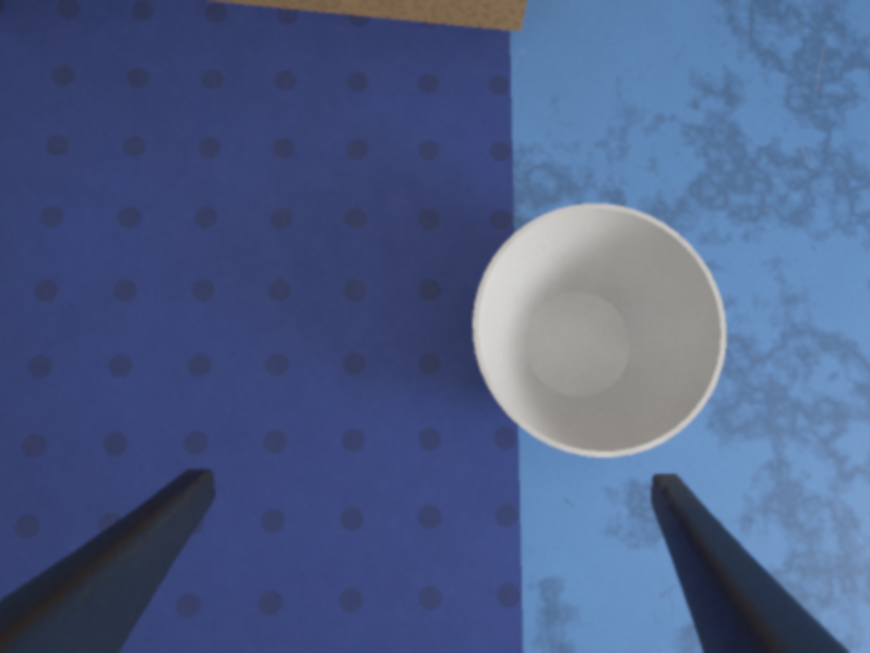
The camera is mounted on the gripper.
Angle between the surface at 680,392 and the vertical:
23 degrees
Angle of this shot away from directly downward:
9 degrees
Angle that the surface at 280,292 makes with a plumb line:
90 degrees
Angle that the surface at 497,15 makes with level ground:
90 degrees
